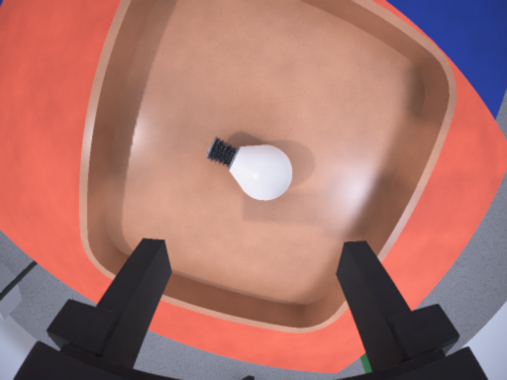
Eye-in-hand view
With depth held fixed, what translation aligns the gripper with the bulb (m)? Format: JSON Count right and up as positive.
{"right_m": 0.000, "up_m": 0.033}
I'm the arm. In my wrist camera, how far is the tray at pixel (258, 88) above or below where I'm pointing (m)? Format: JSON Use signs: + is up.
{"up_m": 0.072}
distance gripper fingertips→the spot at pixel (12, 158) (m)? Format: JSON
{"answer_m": 0.248}
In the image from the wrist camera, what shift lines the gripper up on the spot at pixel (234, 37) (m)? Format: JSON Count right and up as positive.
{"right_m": -0.012, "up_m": 0.103}
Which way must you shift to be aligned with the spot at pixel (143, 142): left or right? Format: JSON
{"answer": "left"}
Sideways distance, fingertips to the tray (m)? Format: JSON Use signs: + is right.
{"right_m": 0.002}
